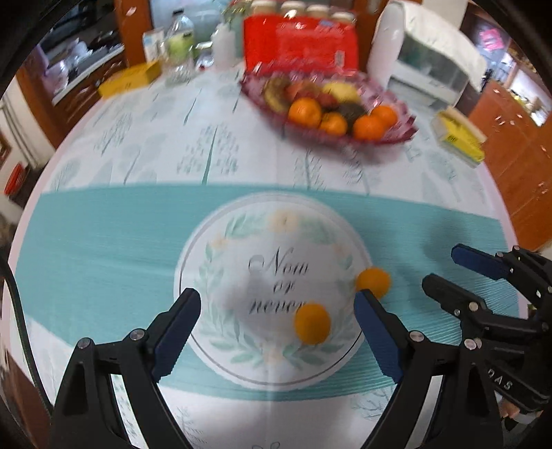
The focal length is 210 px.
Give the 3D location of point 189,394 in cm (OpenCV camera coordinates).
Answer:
(-7.9, 14.9, 14.5)

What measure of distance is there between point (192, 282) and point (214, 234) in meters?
0.055

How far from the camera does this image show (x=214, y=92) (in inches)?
13.74

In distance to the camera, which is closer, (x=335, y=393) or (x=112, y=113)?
(x=335, y=393)

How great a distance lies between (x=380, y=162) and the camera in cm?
28.4

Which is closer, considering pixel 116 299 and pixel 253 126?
pixel 116 299

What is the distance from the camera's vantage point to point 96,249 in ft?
0.645

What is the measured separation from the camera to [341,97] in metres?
0.271

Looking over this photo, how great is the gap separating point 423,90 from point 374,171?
353 mm

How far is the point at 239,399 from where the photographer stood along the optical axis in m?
0.148

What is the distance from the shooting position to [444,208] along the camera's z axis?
25.9cm

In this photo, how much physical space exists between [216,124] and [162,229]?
190mm

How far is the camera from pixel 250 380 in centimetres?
15.7

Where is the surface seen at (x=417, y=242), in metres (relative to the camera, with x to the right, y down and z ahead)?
(0.184, 0.010, 0.229)

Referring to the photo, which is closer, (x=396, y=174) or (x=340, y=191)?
(x=340, y=191)

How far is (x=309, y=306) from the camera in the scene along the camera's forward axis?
170 millimetres

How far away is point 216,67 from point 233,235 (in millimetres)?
492
